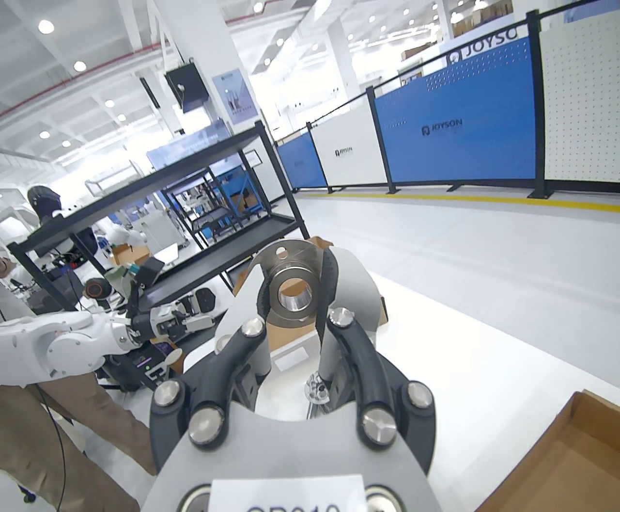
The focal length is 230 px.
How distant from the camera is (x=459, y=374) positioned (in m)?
0.341

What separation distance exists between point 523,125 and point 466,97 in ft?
1.536

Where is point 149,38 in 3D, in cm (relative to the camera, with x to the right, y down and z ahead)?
(-219.4, -307.7, 306.9)

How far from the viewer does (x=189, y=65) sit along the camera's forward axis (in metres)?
2.567

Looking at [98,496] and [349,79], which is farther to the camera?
[349,79]

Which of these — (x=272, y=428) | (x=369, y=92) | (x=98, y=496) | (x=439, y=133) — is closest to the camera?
(x=272, y=428)

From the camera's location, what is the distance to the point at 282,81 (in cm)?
462.8

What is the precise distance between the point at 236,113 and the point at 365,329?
322.4cm

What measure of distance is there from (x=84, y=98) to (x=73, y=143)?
55.77 inches

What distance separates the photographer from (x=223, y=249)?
39.66 inches

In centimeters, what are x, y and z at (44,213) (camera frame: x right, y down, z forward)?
(-155.3, -23.8, 130.8)

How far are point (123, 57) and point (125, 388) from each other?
423.1 cm

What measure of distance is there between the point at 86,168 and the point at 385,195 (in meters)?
5.584

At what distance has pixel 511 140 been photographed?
1.539 m

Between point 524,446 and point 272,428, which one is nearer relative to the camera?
point 272,428

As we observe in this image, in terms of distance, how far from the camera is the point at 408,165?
2.379 meters

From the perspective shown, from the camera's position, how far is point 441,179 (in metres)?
2.145

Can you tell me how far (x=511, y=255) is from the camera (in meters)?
1.306

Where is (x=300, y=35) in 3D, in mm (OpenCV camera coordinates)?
(-34, -3832, 3887)

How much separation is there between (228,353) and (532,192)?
2.354 m

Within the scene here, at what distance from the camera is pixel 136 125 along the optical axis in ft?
14.773

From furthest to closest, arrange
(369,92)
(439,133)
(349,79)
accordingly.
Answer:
(349,79)
(369,92)
(439,133)

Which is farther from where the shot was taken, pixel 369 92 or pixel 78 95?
pixel 78 95
